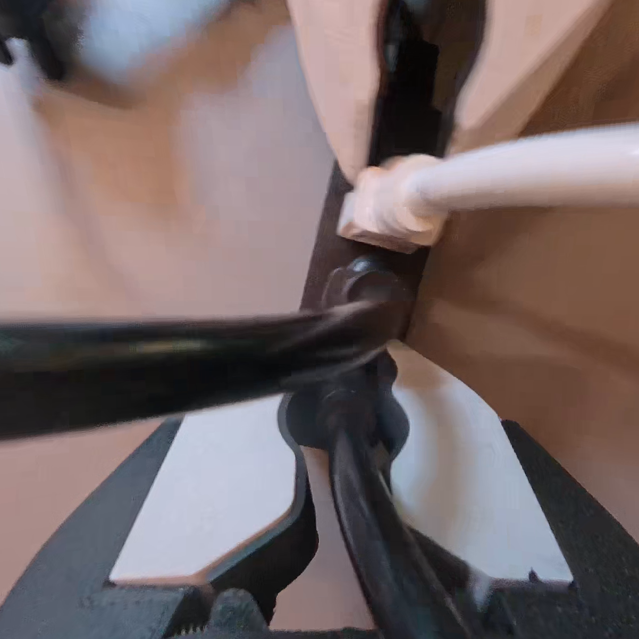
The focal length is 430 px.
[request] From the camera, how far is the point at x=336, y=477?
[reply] 6.6cm
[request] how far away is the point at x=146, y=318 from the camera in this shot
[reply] 16.9cm
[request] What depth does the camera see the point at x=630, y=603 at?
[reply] 5.3cm
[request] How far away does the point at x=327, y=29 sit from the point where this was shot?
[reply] 9.6cm
